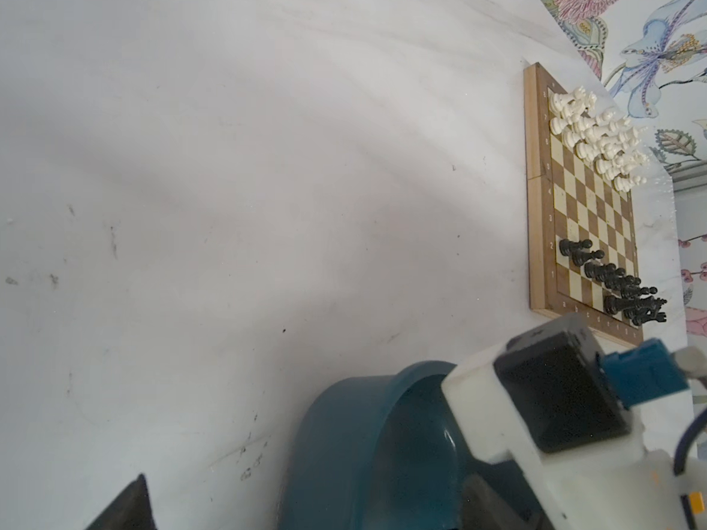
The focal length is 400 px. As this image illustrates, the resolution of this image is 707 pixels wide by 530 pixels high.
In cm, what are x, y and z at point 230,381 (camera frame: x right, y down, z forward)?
(-5.9, 5.1, 18.4)

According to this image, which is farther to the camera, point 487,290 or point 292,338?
point 487,290

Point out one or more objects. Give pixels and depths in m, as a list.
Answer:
- board [585, 205]: 0.465 m

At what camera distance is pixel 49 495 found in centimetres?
13.2

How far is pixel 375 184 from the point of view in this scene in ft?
0.890

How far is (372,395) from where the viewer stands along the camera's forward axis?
167 millimetres

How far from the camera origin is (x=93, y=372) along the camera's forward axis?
0.483 ft

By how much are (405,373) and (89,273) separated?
0.439 feet

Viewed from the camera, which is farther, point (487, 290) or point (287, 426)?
point (487, 290)

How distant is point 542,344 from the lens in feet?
0.419

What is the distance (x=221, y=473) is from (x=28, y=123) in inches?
6.22

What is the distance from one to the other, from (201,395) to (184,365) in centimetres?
1.5

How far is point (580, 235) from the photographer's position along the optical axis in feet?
1.455

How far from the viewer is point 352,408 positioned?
172 millimetres

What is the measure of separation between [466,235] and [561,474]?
0.225 m

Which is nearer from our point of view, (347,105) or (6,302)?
(6,302)

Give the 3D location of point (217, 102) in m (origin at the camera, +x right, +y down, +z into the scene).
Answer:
(-0.070, -0.077, 0.201)

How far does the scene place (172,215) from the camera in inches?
6.98
